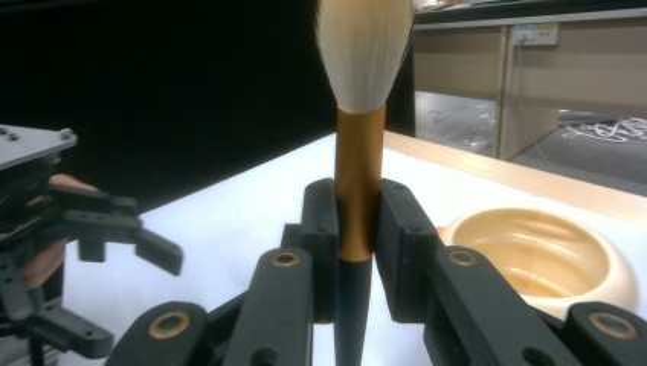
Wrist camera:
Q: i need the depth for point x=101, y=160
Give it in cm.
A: 67.2 centimetres.
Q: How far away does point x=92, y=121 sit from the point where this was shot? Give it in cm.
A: 64.9 centimetres.
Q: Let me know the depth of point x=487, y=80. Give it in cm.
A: 160.9 centimetres.
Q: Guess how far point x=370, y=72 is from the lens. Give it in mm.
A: 79 millimetres.
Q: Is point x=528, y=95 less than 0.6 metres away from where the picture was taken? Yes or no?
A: No.
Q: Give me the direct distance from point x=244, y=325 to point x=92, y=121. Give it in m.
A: 0.758 metres.
